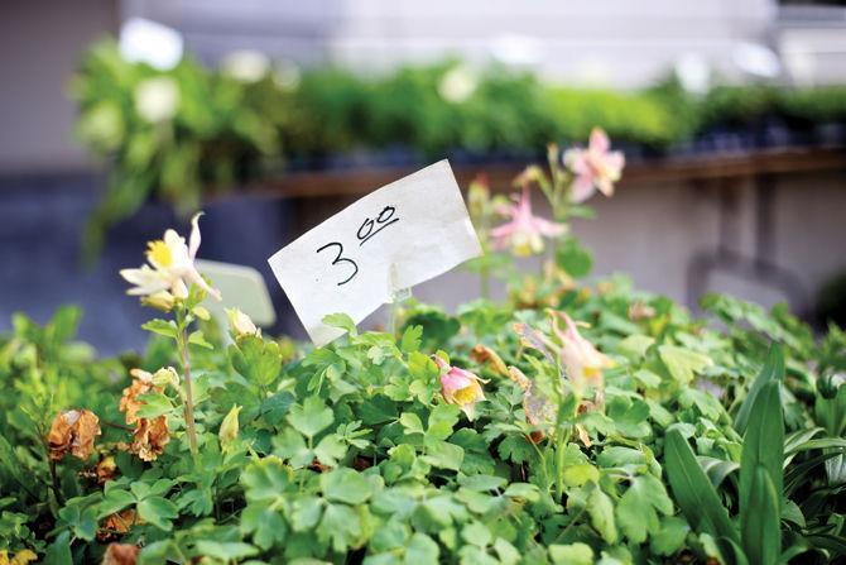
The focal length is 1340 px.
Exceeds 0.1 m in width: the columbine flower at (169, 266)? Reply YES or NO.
NO
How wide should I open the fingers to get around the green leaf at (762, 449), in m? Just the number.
0.024
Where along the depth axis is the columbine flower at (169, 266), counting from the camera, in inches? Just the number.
30.7
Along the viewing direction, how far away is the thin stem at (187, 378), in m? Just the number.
0.780
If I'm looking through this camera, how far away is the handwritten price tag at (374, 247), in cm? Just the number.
87.4
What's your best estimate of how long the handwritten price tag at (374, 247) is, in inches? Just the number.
5.1
